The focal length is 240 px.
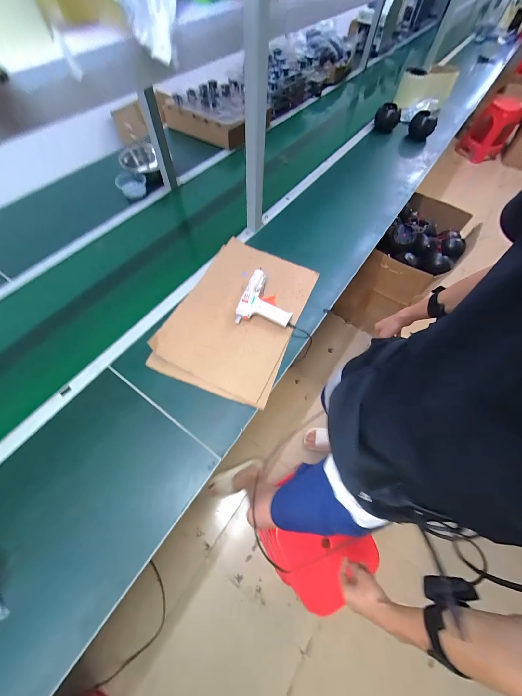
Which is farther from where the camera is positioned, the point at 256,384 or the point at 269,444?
the point at 269,444

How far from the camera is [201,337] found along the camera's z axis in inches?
26.97

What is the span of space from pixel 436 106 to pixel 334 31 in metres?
0.77

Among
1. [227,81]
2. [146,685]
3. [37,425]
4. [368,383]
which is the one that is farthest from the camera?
[227,81]

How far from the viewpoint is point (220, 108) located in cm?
117.3

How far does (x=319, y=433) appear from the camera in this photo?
1.25 metres

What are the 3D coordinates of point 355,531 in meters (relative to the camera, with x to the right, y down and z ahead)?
(0.185, 0.360, 0.473)

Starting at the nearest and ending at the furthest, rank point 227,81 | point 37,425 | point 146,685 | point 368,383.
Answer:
point 368,383 → point 37,425 → point 146,685 → point 227,81

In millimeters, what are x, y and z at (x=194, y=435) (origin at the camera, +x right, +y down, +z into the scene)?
(-161, 211, 582)

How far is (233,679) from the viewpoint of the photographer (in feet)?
3.08

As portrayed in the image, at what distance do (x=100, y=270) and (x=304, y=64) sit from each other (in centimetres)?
155.0

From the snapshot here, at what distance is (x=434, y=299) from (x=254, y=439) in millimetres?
1002

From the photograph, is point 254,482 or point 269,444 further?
point 269,444

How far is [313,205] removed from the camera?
116.0 centimetres

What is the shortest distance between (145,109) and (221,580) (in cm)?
177.5

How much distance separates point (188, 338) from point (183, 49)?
2.056ft

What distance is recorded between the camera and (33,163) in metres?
1.41

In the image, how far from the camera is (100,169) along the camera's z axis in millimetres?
928

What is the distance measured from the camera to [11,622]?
480 millimetres

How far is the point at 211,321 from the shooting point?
0.70 m

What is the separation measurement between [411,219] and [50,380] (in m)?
1.72

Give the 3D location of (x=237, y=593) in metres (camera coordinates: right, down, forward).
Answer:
(-0.100, 1.025, 1.009)

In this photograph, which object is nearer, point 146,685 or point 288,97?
point 146,685
